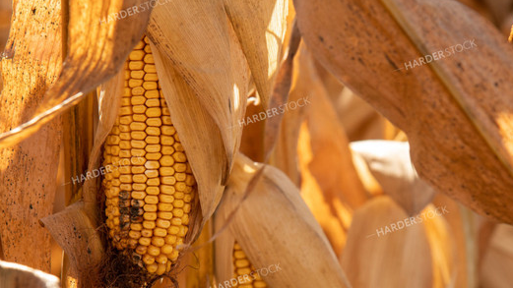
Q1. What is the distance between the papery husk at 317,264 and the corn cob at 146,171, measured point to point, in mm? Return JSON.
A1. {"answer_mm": 127}

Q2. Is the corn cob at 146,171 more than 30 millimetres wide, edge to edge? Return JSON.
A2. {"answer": true}

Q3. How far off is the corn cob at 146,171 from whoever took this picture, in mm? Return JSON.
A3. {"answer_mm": 575}

